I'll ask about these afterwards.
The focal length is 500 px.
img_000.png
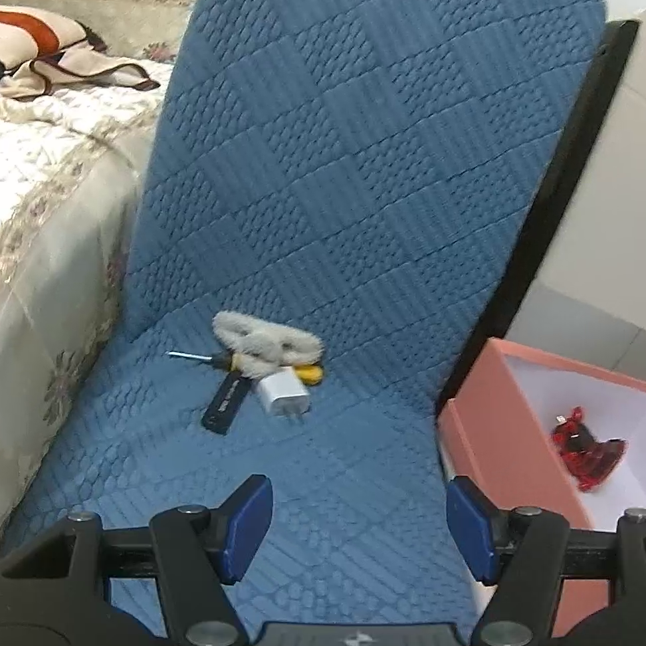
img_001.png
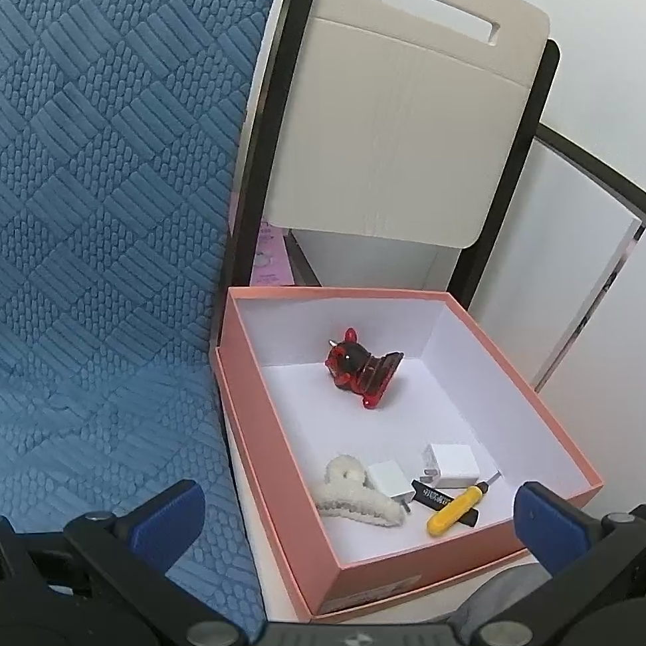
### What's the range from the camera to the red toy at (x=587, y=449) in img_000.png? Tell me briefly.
Approximately 54.4 cm.

